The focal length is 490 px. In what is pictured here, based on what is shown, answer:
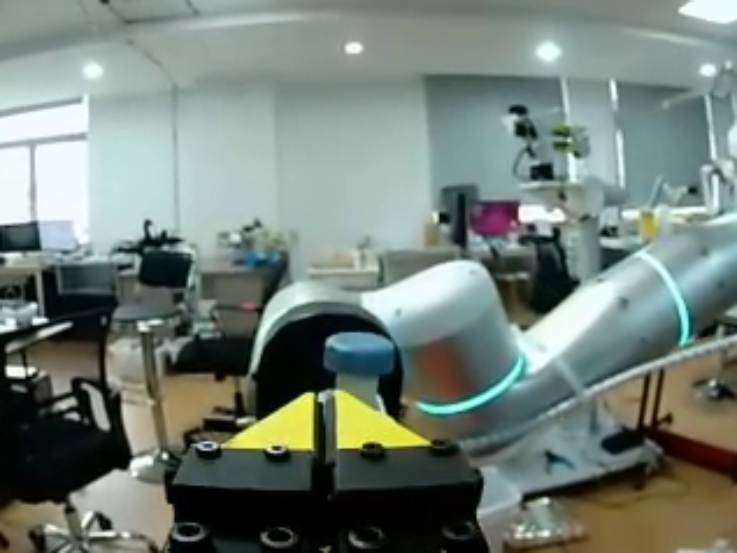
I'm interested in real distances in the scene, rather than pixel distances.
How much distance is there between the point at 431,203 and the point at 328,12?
7.871ft

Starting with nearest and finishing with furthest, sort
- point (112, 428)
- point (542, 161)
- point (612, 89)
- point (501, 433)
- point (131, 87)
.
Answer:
1. point (501, 433)
2. point (112, 428)
3. point (542, 161)
4. point (131, 87)
5. point (612, 89)

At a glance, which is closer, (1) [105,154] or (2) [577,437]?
(2) [577,437]

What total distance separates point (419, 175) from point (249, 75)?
2013 millimetres

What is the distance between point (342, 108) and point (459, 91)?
127.8cm

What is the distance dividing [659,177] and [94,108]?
6.612 m

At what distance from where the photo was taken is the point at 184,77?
4.270m

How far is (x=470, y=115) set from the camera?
5.010m

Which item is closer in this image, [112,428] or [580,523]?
[112,428]

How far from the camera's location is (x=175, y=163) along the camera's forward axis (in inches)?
182.87

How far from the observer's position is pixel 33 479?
1032 mm

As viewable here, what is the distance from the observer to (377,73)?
473.6 centimetres

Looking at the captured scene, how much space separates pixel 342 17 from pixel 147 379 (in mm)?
2724

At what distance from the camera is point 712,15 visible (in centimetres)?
297.1

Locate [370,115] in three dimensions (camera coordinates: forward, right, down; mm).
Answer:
(4857, 40, -1641)

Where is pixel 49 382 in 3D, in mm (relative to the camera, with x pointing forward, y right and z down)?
(2316, -1751, 655)

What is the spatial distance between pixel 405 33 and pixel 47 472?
375.3 centimetres

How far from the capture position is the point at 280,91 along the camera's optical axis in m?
4.699

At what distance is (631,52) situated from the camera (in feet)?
13.173

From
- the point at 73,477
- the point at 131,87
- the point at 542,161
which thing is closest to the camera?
the point at 73,477

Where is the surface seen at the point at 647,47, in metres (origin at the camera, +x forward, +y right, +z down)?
(3.828, 2.753, -2.069)

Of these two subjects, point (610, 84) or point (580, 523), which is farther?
point (610, 84)

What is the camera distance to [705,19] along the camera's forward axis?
3186 mm
